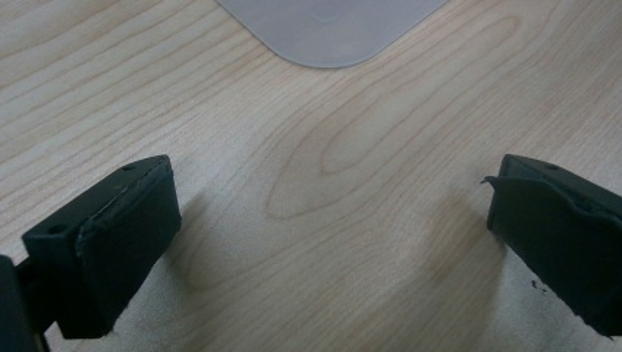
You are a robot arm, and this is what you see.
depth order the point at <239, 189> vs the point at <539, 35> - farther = The point at <539, 35>.
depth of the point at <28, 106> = 11.1 cm.
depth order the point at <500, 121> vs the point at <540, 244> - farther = The point at <500, 121>.
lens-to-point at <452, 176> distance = 10.3 cm.
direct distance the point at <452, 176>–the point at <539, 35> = 7.6 cm.
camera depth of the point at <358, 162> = 10.5 cm.
